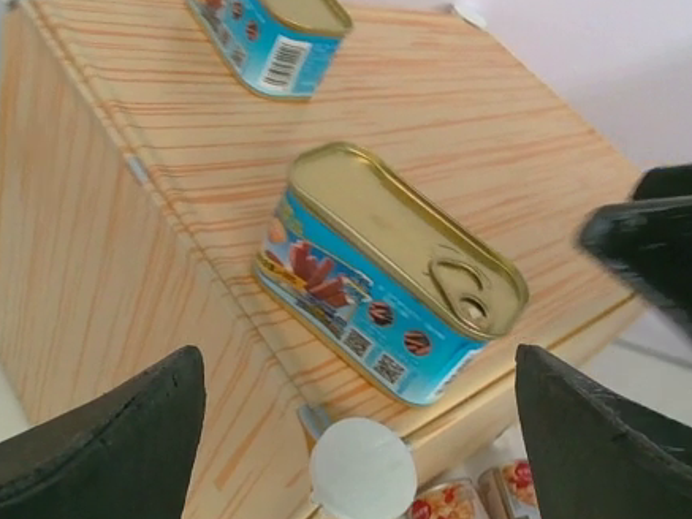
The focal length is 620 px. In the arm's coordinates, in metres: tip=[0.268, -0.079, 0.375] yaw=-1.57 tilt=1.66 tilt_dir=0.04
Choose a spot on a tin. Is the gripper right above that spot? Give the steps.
Tin: pixel (269, 16)
Going straight down, the gripper lands at: (270, 485)
Gap right in the picture ~ -0.042 m
Gap up in the picture ~ 0.222 m
Picture right, in the arm's axes = (cos(yaw), sin(yaw)) = (cos(-1.57), sin(-1.57)) = (0.001, -1.000)
Picture up, in the arm's axes = (-sin(yaw), cos(yaw)) = (1.000, 0.001)
Move = gap right * picture right + gap up * picture up = -0.042 * (0.001, -1.000) + 0.222 * (1.000, 0.001) = (0.222, 0.042) m
Goal = tip + move = (0.268, -0.079) + (0.222, 0.042) = (0.490, -0.037) m
Length of the move = sqrt(0.222**2 + 0.042**2) = 0.226 m
Lined up (within 0.02 m)? 0.226 >= 0.02, so no
